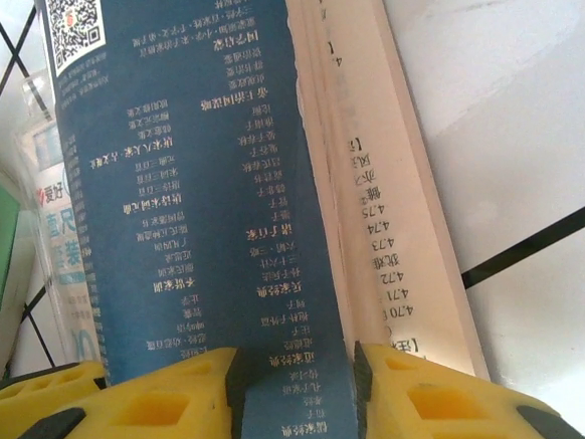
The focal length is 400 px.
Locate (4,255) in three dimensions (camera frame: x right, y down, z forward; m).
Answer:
(-0.150, 0.019, 0.203)

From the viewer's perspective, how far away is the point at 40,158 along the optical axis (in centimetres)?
20.0

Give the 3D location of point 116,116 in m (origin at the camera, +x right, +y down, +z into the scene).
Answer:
(-0.044, -0.026, 0.099)

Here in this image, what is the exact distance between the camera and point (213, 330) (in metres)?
0.098

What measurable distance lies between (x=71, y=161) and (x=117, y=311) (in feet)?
0.143

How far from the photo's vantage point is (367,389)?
79 mm

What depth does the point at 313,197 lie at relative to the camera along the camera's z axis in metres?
0.096

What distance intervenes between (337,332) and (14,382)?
0.146m

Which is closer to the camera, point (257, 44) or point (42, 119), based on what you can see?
point (257, 44)

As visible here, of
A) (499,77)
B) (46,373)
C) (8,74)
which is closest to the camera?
(499,77)

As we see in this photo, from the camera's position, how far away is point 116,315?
0.342 feet

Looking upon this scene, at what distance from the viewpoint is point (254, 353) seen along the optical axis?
0.097 meters

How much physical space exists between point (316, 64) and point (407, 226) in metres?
0.046

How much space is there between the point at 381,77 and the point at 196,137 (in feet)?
0.156

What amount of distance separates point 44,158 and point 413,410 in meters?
0.207

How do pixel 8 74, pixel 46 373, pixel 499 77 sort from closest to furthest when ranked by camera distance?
pixel 499 77
pixel 46 373
pixel 8 74

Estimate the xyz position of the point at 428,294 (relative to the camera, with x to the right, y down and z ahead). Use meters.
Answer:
(0.034, 0.019, 0.099)

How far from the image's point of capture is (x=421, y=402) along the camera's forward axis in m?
0.070

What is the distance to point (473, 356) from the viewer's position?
9.7 centimetres

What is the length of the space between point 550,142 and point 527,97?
0.011 metres

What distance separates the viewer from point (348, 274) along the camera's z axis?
0.102 metres

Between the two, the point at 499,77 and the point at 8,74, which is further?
the point at 8,74

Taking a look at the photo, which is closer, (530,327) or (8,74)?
(530,327)
